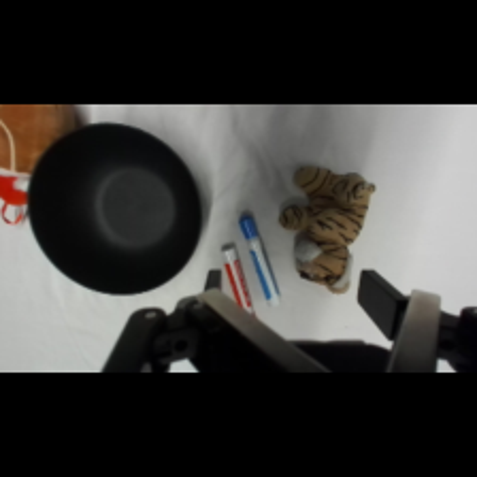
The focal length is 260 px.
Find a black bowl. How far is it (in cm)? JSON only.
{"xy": [116, 207], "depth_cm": 31.5}
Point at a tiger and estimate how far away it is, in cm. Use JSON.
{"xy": [324, 226], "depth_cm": 26.2}
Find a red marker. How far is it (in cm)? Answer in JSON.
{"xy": [237, 280], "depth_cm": 32.4}
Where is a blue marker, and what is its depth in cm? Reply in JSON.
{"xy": [258, 256], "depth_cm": 31.7}
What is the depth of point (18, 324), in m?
0.354
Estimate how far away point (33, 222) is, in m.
0.262
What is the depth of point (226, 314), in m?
0.096
